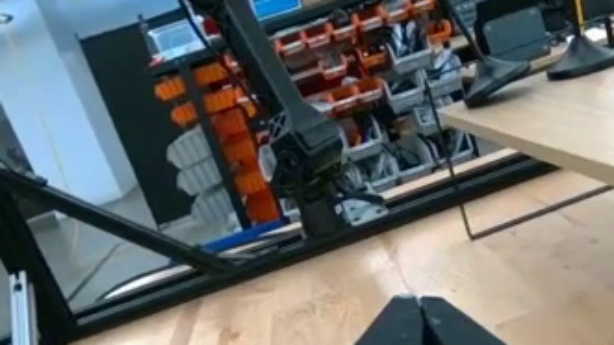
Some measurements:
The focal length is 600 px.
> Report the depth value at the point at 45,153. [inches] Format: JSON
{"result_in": 180.3}
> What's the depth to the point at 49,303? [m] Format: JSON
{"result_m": 0.769}
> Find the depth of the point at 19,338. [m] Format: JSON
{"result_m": 0.712}
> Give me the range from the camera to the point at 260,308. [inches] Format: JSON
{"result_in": 26.2}
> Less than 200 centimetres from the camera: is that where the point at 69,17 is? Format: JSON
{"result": false}
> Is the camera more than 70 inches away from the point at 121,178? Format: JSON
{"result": true}
